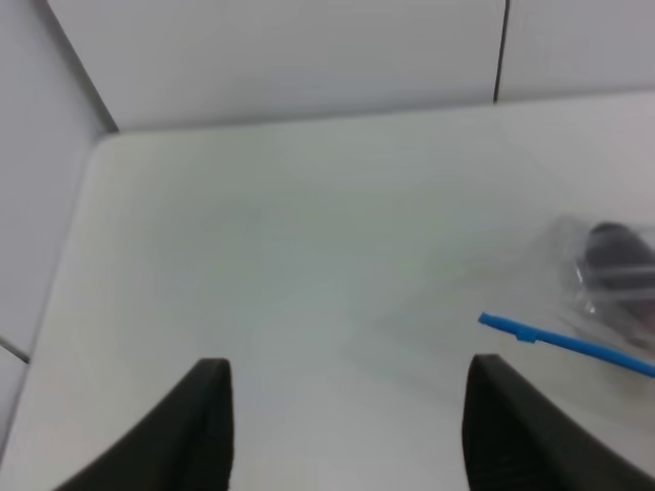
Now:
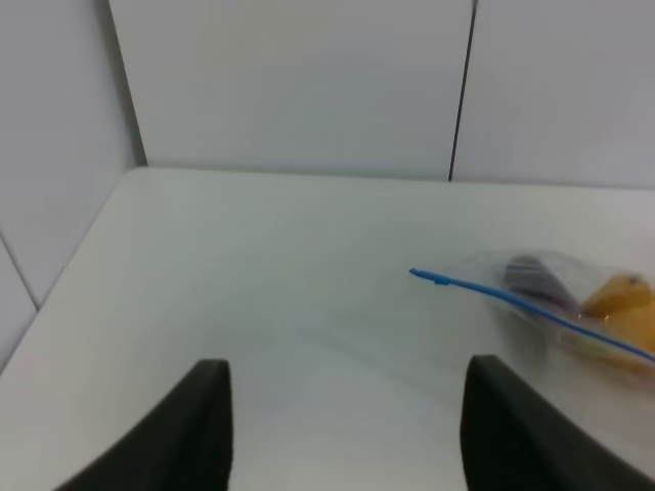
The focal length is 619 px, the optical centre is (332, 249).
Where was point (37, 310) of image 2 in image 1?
[27, 363]
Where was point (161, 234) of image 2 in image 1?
[153, 238]
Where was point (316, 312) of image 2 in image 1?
[364, 339]
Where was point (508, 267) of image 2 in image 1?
[594, 234]
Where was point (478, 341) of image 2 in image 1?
[574, 359]
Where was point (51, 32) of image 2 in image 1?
out of view
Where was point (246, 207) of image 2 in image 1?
[250, 181]
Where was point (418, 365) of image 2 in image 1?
hidden
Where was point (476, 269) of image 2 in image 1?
[553, 241]
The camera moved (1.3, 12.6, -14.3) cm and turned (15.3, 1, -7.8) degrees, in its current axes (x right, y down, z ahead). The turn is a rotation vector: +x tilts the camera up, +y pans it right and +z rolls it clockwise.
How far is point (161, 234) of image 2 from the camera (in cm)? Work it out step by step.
Match in image 1: (153, 238)
Lens distortion: small
With the camera's turn undone = (153, 238) rotated by (-15.3, -1, 7.8) degrees = (128, 380)
Shift in y = 380 - 234 = 146 px
Pixels from centre = 380 - 249 = 131 px
Depth = (focal length · move down - pixels from centre · move ahead) / shift = (619 · 12.6 - 131 · (-14.3)) / 146 = (7799.4 - (-1873.3)) / 146 = 9672.7 / 146 = 66.3 cm
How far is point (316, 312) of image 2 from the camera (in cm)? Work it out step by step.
Match in image 1: (364, 339)
Lens distortion: small
With the camera's turn undone = (364, 339) rotated by (-15.3, -1, 7.8) degrees = (330, 522)
Shift in y = 522 - 312 = 210 px
Pixels from centre = 522 - 249 = 273 px
Depth = (focal length · move down - pixels from centre · move ahead) / shift = (619 · 12.6 - 273 · (-14.3)) / 210 = (7799.4 - (-3903.9)) / 210 = 11703.3 / 210 = 55.7 cm
